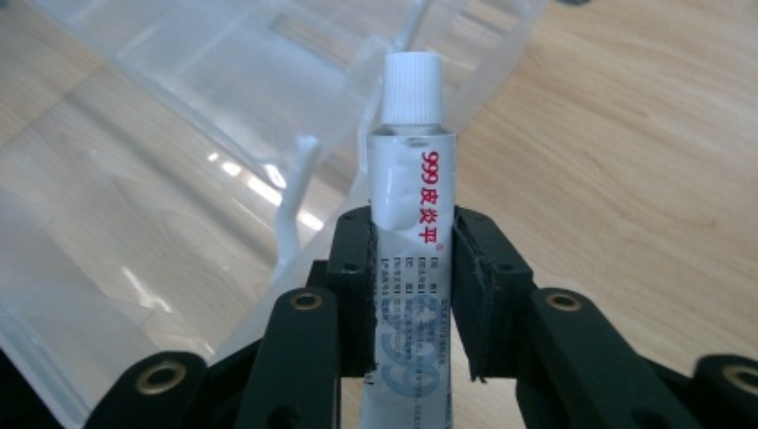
The z-distance from the camera to the white cap located at [412, 106] is 8.8 cm.
To fit around the white cap located at [412, 106], the fingers should spread 1.3 cm.
